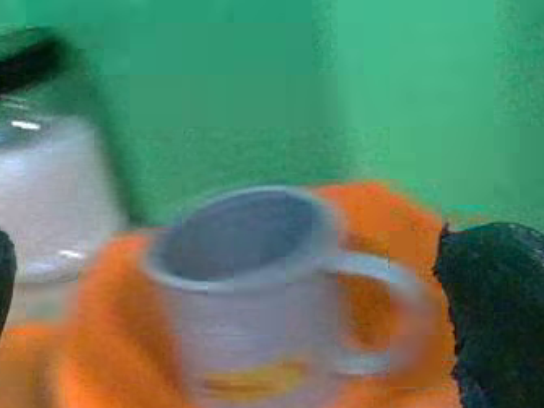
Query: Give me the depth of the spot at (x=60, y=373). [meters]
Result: 0.249 meters
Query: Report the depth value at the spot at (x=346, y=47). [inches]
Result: 13.3 inches
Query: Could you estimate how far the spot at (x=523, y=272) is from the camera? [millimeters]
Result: 85 millimeters
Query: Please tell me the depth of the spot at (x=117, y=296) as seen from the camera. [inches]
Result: 12.4 inches
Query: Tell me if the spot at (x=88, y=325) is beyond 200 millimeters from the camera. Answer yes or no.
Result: yes
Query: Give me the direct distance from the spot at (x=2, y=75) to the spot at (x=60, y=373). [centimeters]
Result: 20.1 centimeters
